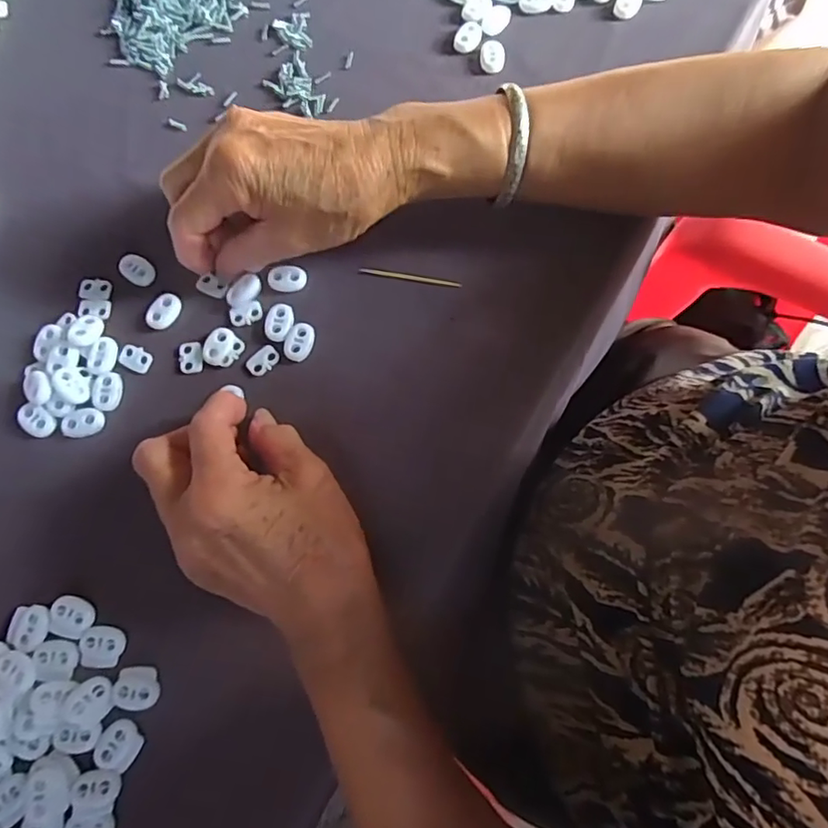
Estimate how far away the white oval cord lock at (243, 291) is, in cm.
32.8
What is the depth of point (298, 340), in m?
0.319
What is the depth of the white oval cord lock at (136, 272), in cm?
33.3
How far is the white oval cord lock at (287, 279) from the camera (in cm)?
33.0
